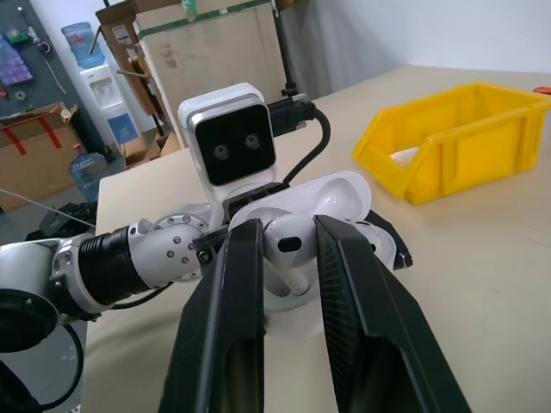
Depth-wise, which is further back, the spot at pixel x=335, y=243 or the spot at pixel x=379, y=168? the spot at pixel x=379, y=168
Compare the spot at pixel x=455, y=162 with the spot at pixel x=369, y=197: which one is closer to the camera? the spot at pixel x=369, y=197
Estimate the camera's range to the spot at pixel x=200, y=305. 0.064 m
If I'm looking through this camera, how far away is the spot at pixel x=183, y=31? 1.030 m
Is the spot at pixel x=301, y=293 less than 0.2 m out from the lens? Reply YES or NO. YES
